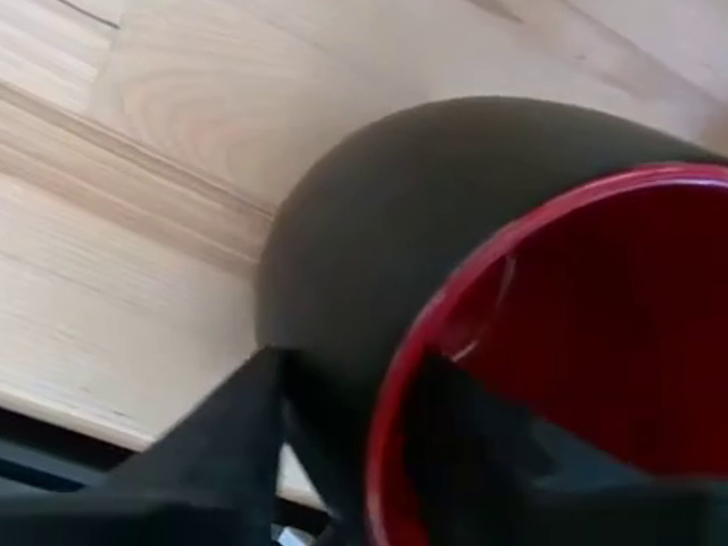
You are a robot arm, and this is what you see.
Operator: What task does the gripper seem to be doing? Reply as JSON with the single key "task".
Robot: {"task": "gripping a mug by its rim"}
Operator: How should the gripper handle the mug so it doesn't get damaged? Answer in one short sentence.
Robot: Hold it firmly but gently by the wall, and avoid knocking it against anything hard.
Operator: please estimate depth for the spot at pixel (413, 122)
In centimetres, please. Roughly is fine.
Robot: 12 centimeters.
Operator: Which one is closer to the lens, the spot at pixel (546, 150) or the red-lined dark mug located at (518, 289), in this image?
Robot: The spot at pixel (546, 150).
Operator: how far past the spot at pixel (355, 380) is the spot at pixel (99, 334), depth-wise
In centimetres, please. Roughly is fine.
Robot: 9 centimeters.
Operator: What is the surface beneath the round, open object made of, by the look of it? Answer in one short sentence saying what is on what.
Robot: The mug is on or just above a light wooden surface.
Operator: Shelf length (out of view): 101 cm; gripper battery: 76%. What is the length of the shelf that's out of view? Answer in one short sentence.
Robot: The shelf is 101 cm long.
